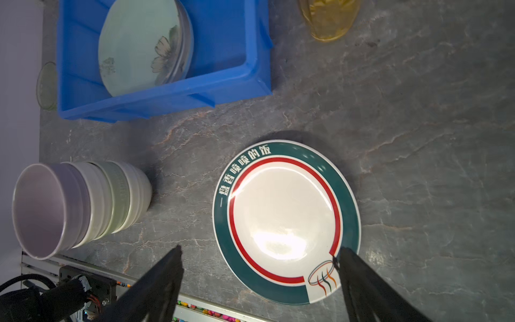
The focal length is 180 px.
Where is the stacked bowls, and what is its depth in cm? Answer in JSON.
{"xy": [70, 206], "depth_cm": 21.6}
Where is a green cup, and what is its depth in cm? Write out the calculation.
Location: (46, 84)
Edges: (46, 110), (47, 62)
Size in the image = √((47 − 46)² + (110 − 62)²) = 48 px
True size ≈ 13.1 cm
Distance = focal length × true size ÷ size in the image = 180 × 13.1 ÷ 48 = 49.1 cm
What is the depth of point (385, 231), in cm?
21.5
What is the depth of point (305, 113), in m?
0.252
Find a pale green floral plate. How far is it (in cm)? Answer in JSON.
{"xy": [139, 47], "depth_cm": 33.3}
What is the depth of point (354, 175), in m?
0.228
